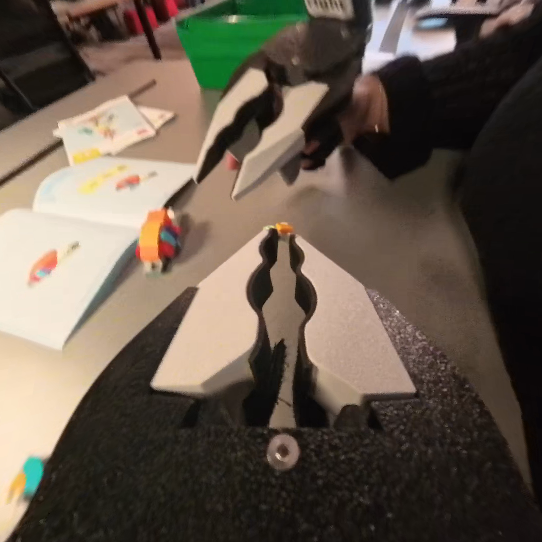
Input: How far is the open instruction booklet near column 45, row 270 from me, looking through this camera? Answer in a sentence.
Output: The distance from the camera to the open instruction booklet near column 45, row 270 is 25.4 cm.
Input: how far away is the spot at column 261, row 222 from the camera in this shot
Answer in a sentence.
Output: Measured from the camera, the spot at column 261, row 222 is 27.3 cm away.
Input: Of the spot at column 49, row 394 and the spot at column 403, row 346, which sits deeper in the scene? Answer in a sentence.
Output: Depth comparison of the spot at column 49, row 394 and the spot at column 403, row 346: the farther is the spot at column 49, row 394.
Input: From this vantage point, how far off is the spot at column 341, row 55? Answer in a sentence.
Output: Measured from the camera, the spot at column 341, row 55 is 18.5 cm away.
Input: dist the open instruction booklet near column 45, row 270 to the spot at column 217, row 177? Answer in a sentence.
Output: In the real scene, the open instruction booklet near column 45, row 270 and the spot at column 217, row 177 are separated by 19.6 cm, point to point.
